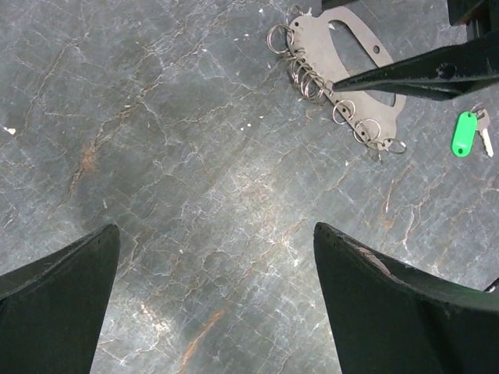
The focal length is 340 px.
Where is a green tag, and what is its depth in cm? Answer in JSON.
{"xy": [467, 122], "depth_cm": 35.3}
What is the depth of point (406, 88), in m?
0.229
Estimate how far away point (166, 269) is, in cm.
27.6
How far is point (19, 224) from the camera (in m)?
0.246
